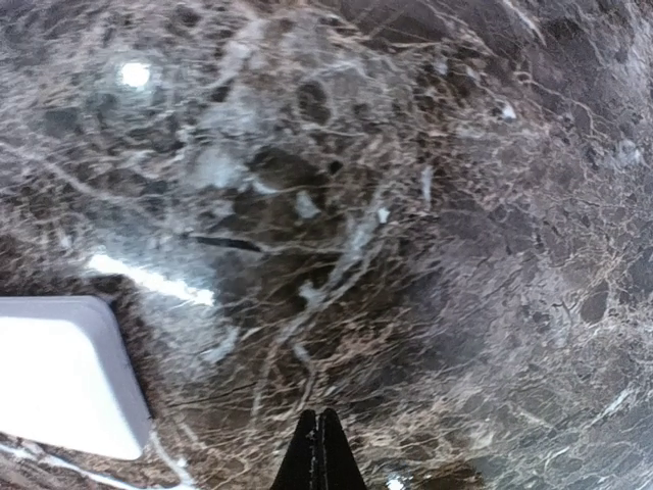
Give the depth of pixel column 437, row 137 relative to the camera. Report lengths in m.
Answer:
Its depth is about 0.081 metres.
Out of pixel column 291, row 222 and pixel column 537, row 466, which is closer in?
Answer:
Pixel column 291, row 222 is closer to the camera.
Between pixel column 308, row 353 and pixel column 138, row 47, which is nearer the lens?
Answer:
Pixel column 138, row 47.
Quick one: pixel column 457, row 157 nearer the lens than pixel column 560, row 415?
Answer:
yes
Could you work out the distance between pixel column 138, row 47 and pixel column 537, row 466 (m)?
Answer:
Straight line: 0.228 metres.
